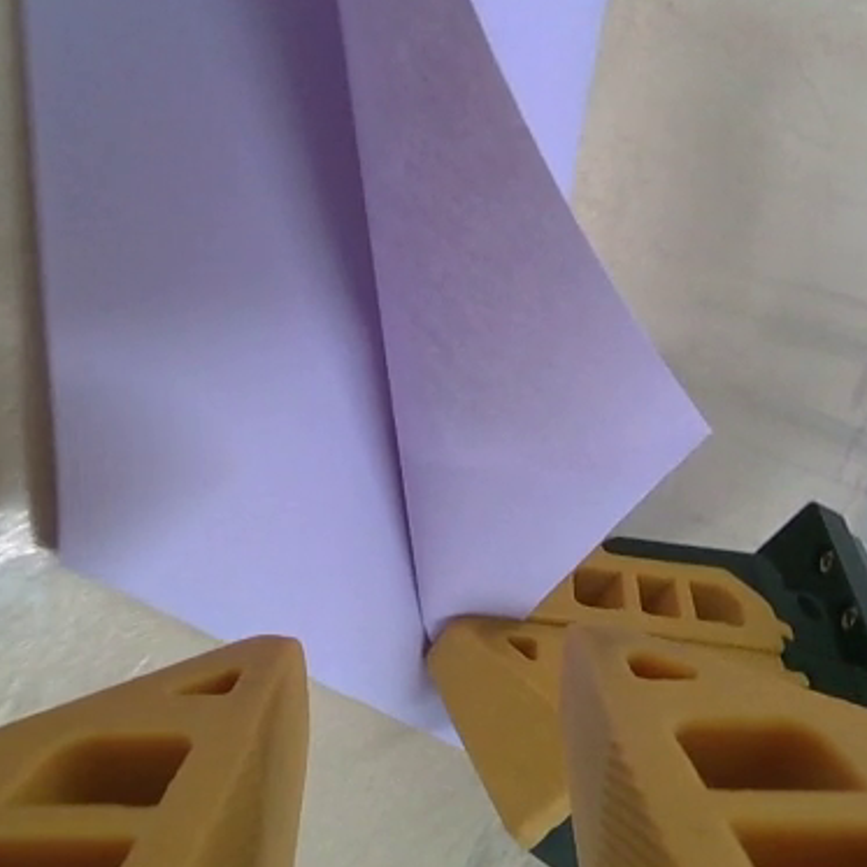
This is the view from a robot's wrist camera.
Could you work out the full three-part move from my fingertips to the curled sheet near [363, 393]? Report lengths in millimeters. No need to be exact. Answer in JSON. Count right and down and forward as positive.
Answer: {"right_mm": -9, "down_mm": -4, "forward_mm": 50}
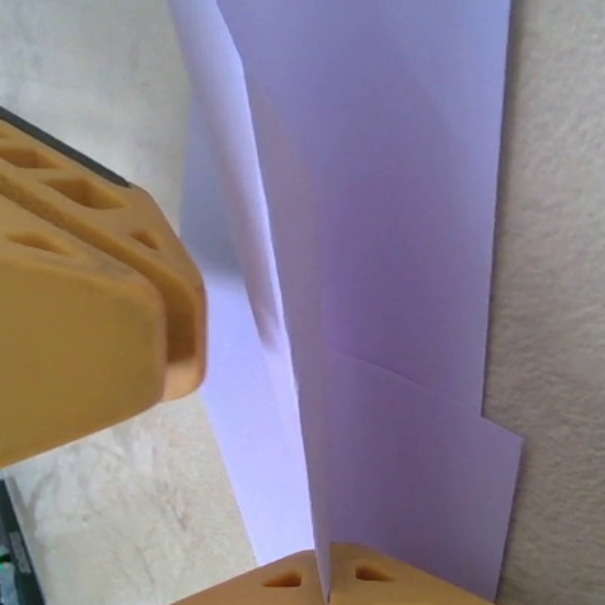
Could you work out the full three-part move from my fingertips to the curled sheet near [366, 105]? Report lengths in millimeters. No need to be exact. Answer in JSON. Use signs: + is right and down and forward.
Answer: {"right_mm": 5, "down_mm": -66, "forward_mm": 38}
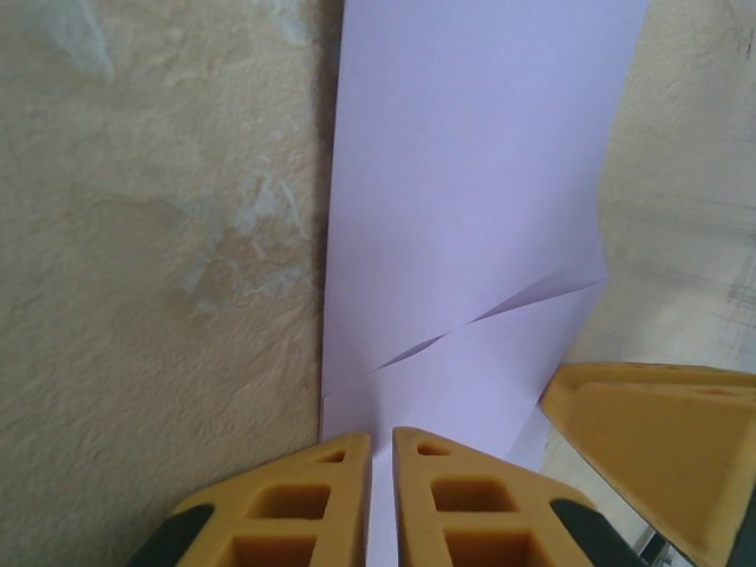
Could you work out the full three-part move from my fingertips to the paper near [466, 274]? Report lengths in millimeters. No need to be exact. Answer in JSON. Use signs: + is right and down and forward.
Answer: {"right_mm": 19, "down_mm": -29, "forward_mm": 21}
